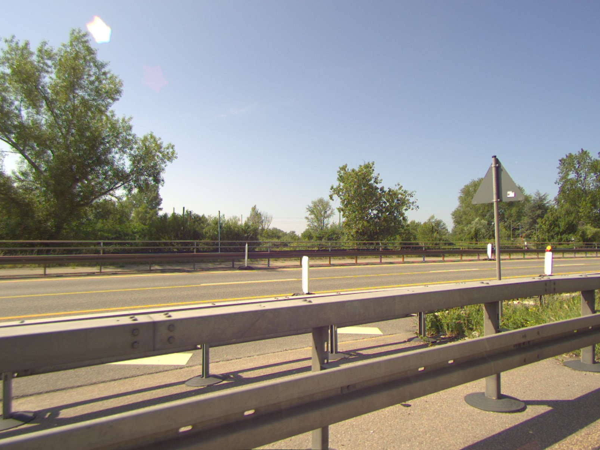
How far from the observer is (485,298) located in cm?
343

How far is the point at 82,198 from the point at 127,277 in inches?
389

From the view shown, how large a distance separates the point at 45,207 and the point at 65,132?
4252 mm

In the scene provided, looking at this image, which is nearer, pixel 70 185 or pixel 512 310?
pixel 512 310

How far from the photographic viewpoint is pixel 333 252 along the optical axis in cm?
2155

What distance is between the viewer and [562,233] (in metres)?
49.2

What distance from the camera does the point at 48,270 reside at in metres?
14.7

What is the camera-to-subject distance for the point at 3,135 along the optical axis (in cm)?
1949

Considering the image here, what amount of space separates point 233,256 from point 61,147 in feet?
34.7

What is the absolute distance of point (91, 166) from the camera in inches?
767

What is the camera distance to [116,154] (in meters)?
21.2

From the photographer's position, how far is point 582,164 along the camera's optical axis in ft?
240

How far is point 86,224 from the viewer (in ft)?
77.0

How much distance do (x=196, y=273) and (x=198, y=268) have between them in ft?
6.74

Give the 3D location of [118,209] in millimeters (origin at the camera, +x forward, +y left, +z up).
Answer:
(24076, 12096, 1026)

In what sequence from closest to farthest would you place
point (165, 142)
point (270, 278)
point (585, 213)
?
point (270, 278) < point (165, 142) < point (585, 213)

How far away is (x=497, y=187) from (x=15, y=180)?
22440 mm

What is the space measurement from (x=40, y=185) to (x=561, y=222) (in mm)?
56548

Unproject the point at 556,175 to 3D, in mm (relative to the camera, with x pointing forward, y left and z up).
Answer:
(74889, -50296, 9348)

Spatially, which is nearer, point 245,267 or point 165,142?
point 245,267

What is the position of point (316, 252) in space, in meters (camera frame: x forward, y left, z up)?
(20.94, -0.90, -1.51)

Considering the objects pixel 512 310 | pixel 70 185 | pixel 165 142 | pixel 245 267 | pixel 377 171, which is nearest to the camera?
pixel 512 310

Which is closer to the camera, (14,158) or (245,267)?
(245,267)
